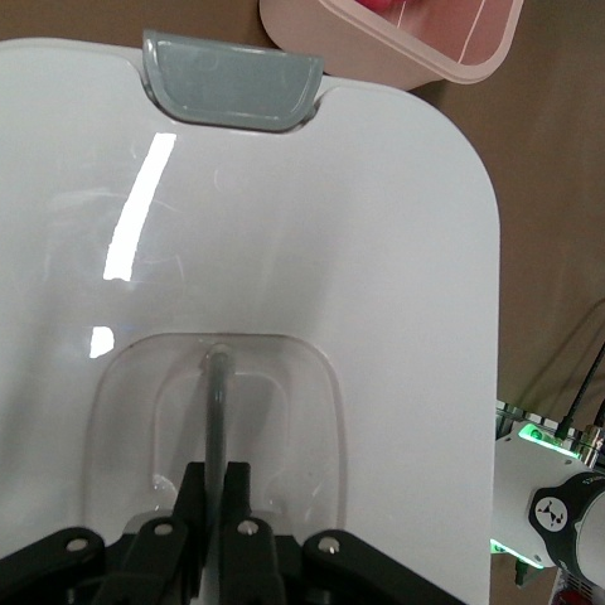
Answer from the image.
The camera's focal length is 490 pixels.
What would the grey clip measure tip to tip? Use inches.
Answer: Roughly 2.3 inches.
